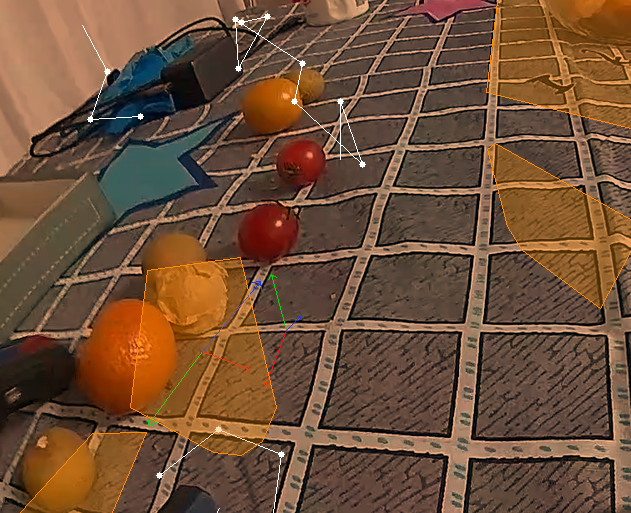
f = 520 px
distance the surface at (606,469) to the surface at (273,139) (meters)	0.256
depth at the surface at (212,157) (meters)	0.311
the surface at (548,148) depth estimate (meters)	0.212
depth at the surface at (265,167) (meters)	0.278
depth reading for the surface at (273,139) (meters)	0.305
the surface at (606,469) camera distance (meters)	0.101
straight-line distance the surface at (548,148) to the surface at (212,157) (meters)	0.194
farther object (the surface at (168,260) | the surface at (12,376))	surface at (168,260)
